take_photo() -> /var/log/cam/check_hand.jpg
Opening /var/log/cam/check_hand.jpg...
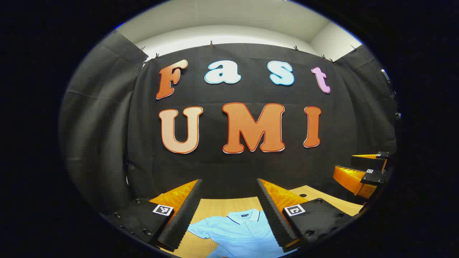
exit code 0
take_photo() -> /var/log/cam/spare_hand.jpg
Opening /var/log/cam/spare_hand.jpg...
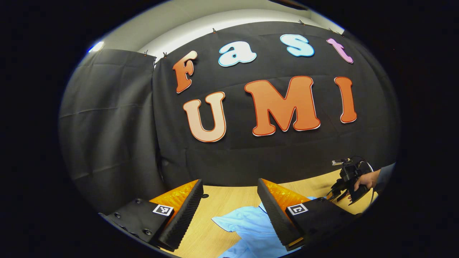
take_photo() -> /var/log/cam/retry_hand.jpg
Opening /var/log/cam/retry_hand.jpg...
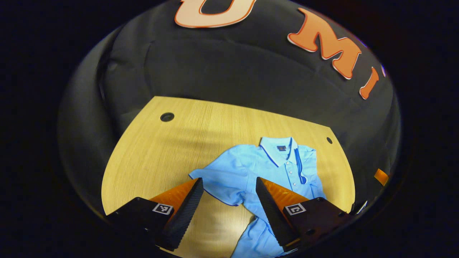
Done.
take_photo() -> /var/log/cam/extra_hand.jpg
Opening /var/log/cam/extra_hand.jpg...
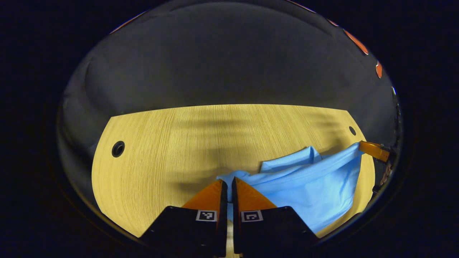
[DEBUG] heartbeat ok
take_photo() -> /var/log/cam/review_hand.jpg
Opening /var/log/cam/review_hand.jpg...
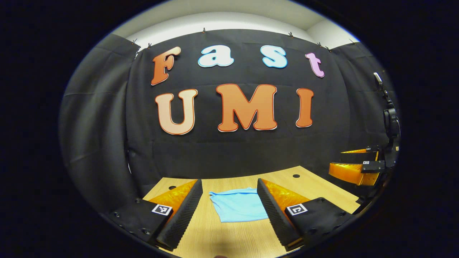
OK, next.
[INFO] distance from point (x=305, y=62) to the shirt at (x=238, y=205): 119 cm.
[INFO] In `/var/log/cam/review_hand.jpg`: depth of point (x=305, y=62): 59 cm.
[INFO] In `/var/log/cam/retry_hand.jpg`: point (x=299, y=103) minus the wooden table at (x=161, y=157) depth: 17 cm.
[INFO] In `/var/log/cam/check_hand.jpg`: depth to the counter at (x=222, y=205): 58 cm.
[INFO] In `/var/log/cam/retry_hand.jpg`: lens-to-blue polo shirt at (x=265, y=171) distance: 31 cm.
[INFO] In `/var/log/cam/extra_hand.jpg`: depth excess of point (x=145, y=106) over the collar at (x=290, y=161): 5 cm.
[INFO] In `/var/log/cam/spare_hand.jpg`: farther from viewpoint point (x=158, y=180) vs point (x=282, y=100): Point (x=158, y=180).
